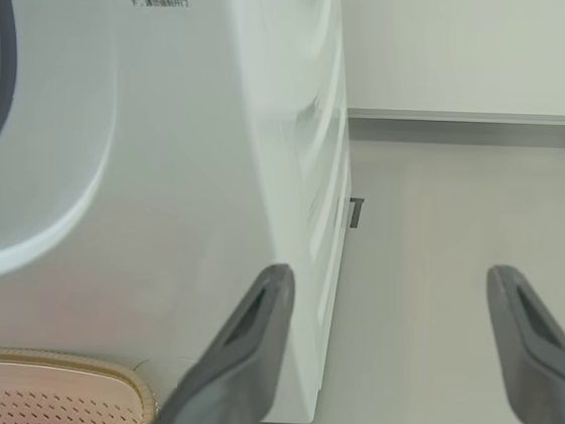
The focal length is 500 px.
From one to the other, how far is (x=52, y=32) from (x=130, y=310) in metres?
0.202

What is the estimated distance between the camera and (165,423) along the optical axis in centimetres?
7.4

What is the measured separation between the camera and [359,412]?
1.688ft

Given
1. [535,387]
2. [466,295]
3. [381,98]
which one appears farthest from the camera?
[381,98]

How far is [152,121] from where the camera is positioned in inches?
12.07

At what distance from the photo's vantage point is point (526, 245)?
2.272 ft

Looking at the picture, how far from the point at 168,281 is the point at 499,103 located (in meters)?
0.715

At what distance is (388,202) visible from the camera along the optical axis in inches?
32.66

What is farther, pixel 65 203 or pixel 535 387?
pixel 65 203

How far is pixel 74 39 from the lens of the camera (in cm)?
30.5

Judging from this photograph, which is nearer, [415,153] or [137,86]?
[137,86]

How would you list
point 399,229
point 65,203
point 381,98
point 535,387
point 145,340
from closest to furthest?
point 535,387 < point 65,203 < point 145,340 < point 399,229 < point 381,98

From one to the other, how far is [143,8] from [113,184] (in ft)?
0.370

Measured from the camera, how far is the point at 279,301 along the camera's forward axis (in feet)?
0.328

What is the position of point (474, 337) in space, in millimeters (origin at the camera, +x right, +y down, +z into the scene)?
(235, 154, 569)

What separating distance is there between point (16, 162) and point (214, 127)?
0.153 metres

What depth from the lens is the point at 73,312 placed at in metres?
0.418

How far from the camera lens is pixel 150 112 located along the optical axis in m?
0.303

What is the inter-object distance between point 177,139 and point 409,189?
61.5 cm

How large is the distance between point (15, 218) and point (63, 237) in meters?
0.050

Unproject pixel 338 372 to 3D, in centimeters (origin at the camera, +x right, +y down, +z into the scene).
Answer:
(6.4, 18.7, 56.2)

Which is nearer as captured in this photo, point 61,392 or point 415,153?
point 61,392

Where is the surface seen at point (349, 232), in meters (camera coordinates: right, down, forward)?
(0.105, 0.031, 0.781)
